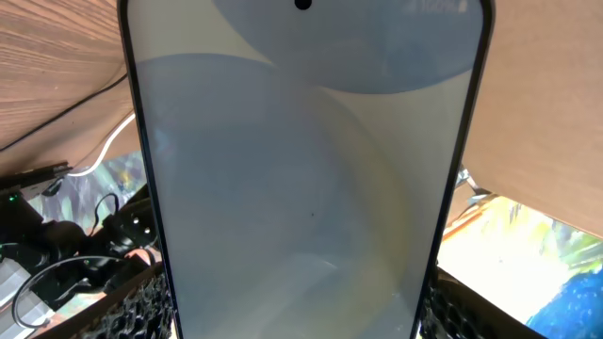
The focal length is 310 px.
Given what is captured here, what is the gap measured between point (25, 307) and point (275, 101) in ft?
2.083

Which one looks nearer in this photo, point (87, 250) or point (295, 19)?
point (295, 19)

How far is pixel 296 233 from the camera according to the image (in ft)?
0.271

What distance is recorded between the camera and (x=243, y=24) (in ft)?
0.211

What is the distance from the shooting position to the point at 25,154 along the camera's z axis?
18.63 inches

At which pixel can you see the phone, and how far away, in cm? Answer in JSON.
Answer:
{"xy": [301, 188], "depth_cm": 7.8}

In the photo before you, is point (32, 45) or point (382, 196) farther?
point (32, 45)

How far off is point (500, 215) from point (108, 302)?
1.256 m

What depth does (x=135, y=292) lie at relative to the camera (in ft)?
0.233

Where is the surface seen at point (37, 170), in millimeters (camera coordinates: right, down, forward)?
(-482, 2, 549)

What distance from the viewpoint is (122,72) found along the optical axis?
460mm

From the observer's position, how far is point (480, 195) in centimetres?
105.7

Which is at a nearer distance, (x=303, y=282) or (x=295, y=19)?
(x=295, y=19)

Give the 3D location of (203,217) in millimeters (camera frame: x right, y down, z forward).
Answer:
(-26, 13, 81)

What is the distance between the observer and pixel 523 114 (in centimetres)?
53.1

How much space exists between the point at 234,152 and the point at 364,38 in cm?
3.9

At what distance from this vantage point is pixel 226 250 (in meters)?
0.085
